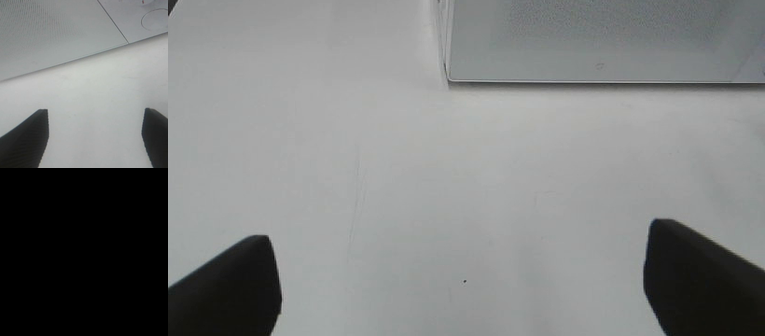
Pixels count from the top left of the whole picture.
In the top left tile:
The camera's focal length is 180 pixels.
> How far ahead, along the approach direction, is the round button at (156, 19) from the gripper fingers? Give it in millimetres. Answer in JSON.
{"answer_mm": 103}
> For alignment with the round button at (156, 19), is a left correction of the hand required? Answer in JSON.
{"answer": false}
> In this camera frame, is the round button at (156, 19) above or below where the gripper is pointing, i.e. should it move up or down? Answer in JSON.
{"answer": "up"}
